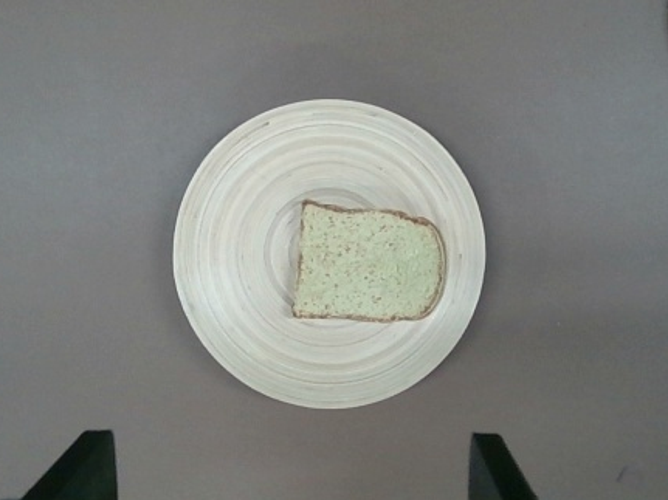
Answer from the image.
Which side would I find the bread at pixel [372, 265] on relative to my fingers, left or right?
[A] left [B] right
[B]
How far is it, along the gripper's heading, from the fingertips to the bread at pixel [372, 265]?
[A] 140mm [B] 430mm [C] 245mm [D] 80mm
[B]
